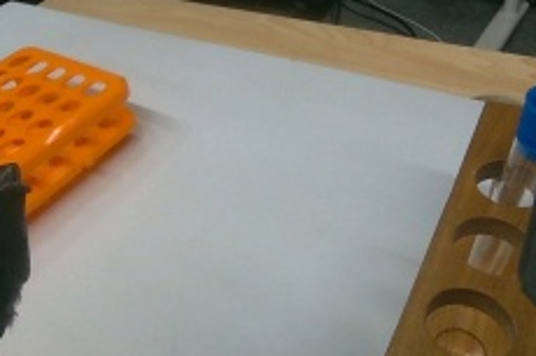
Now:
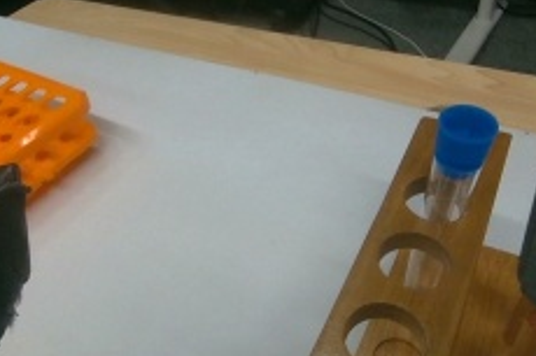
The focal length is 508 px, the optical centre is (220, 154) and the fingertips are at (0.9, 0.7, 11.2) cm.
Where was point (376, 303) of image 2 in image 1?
[456, 289]
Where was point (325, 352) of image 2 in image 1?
[405, 338]
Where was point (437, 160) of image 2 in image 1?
[519, 142]
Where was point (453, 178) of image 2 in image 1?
[535, 160]
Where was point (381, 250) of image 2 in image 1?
[456, 234]
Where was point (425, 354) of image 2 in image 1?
[513, 341]
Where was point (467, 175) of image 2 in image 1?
out of view
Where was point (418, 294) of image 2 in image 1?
[500, 279]
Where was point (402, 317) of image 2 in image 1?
[483, 303]
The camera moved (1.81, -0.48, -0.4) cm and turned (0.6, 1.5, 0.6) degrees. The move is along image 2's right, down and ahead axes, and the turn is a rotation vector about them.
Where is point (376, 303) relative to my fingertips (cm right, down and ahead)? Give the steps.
Same point in image 1: (456, 289)
Lens distortion: small
Corrected for the turn = (456, 289) rotated by (-0.6, -1.5, -0.6) degrees = (442, 291)
Parallax in x = 442 − 376 = 66 px
Pixels from centre = 442 − 220 = 222 px
Depth = (focal length × move right − pixels from centre × move ahead) ÷ parallax = (508 × 1.81 − 222 × (-0.4)) ÷ 66 = (919.48 − (-88.8)) ÷ 66 = 1008.28 ÷ 66 = 15.3 cm
Right of the camera = (x − centre x) × depth ÷ focal length = (376 − 220) × 15.3 ÷ 508 = 4.7 cm
Down from the camera = (y − centre y) × depth ÷ focal length = (303 − 154) × 15.3 ÷ 508 = 4.5 cm
Offset = (right, down, depth) − fingertips = (4.7, 4.5, 15.3) − (0.9, 0.7, 11.2) = (3.8, 3.8, 4.1) cm
Is that point where the fingertips would close? no
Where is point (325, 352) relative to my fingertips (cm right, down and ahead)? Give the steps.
Same point in image 1: (405, 338)
Lens distortion: small
Corrected for the turn = (405, 338) rotated by (-0.6, -1.5, -0.6) degrees = (393, 340)
Parallax in x = 393 − 325 = 68 px
Pixels from centre = 393 − 220 = 173 px
Depth = (focal length × move right − pixels from centre × move ahead) ÷ parallax = (508 × 1.81 − 173 × (-0.4)) ÷ 68 = (919.48 − (-69.2)) ÷ 68 = 988.68 ÷ 68 = 14.5 cm
Right of the camera = (x − centre x) × depth ÷ focal length = (325 − 220) × 14.5 ÷ 508 = 3.0 cm
Down from the camera = (y − centre y) × depth ÷ focal length = (352 − 154) × 14.5 ÷ 508 = 5.7 cm
Offset = (right, down, depth) − fingertips = (3.0, 5.7, 14.5) − (0.9, 0.7, 11.2) = (2.1, 5.0, 3.3) cm
Is that point where the fingertips would close? no
